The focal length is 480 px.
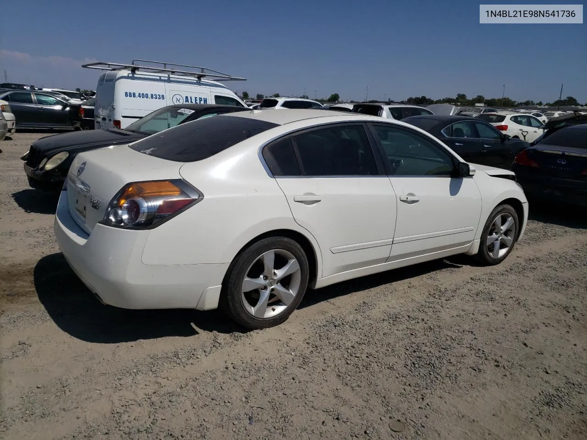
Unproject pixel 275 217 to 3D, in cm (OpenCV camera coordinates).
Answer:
(-12, -2, 330)

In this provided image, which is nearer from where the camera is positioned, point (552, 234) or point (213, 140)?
point (213, 140)

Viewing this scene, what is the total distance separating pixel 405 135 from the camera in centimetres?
446

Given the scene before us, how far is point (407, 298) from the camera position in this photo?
169 inches

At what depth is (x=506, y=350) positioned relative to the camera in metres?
3.48

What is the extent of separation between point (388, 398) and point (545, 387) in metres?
1.07

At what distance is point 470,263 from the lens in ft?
17.5

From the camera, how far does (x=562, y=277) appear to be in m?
5.05

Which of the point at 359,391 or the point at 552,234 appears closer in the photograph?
the point at 359,391

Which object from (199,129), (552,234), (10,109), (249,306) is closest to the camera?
(249,306)

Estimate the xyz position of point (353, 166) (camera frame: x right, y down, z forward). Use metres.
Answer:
(0.49, -0.44, 3.94)

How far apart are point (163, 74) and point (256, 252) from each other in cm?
840

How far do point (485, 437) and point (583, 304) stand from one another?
2.44 m

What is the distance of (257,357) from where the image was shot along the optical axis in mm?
3164

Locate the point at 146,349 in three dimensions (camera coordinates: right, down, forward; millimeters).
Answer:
(-961, 850, 3158)

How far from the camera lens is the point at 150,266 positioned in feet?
9.57

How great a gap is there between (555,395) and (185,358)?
2.33 m

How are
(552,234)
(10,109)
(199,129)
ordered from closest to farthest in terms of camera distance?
(199,129) < (552,234) < (10,109)

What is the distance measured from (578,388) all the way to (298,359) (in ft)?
5.90

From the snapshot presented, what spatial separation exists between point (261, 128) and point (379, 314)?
1772 mm

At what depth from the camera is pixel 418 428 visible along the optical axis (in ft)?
8.59

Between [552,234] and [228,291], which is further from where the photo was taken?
[552,234]

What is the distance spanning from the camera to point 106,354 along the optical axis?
306cm
